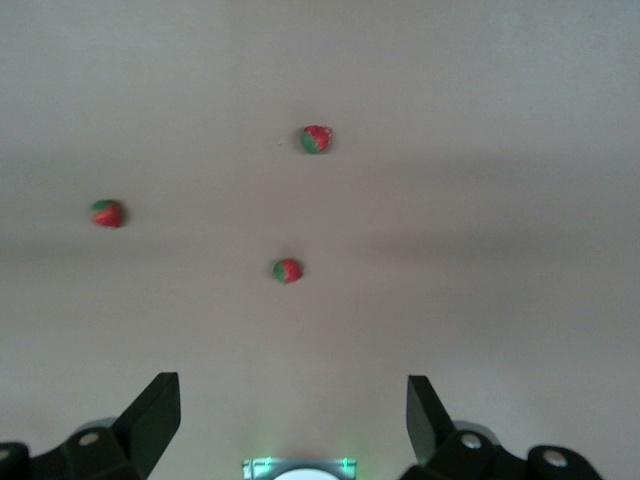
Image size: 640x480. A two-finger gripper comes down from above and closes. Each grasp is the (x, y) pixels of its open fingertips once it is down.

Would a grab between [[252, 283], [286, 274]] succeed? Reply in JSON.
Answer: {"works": false, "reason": "finger_hits_object"}

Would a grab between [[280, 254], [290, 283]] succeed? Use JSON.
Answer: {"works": true}

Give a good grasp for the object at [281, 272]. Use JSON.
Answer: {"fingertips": [[276, 289], [297, 248]]}

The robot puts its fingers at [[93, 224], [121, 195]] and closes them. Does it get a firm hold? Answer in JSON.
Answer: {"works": true}

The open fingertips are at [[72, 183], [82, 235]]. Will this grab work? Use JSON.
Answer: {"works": false, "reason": "misses"}

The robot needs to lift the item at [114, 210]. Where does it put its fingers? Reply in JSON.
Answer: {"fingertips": [[107, 187], [113, 239]]}

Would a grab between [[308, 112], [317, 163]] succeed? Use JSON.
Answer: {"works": true}

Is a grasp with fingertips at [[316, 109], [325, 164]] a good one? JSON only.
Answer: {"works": true}

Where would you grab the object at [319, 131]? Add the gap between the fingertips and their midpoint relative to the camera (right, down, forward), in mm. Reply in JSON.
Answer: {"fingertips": [[291, 139], [338, 137]], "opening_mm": 54, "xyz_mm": [-8, -118, 445]}

